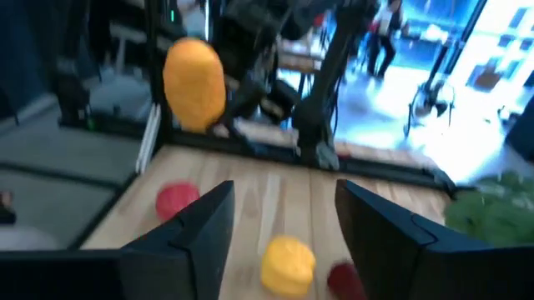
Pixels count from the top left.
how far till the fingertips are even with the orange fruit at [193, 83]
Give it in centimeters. 12.4 centimeters
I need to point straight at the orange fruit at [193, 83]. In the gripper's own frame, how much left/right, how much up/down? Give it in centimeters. 6.8 centimeters to the left, then 2.7 centimeters up
